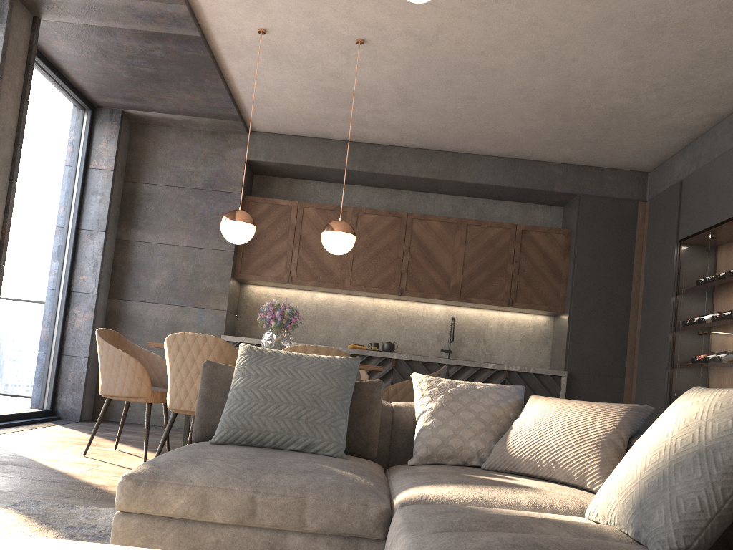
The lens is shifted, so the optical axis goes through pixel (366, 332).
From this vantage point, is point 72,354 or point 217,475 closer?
point 217,475

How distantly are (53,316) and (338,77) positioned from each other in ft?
10.9

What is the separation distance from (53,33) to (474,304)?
4.37 m

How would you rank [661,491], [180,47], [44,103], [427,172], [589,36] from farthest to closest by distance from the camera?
1. [427,172]
2. [44,103]
3. [180,47]
4. [589,36]
5. [661,491]

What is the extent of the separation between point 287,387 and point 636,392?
4.68 metres

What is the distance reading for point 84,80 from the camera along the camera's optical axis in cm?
552

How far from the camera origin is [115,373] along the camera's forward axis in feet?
13.3

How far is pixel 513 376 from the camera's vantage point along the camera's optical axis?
6.18 m

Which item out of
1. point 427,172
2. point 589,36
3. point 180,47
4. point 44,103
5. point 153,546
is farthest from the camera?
point 427,172

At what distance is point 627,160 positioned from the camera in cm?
618

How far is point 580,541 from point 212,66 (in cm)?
476

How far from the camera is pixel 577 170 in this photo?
641 cm

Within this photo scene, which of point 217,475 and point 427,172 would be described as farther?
point 427,172

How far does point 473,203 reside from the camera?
6.88 m

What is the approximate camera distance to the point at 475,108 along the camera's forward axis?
5374 mm

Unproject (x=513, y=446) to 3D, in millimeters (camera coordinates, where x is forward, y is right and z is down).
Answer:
(2414, 562, 433)

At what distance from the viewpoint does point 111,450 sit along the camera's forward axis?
4394 mm

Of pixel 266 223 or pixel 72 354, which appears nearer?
pixel 72 354

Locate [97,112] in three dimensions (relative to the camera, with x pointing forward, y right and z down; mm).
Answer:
(6088, -2589, -2127)

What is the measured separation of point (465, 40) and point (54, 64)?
11.2 ft

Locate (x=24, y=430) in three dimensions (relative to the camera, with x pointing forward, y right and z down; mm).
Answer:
(4948, -2675, 759)

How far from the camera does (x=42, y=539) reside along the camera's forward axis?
1.21 m

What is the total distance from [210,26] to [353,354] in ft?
10.1
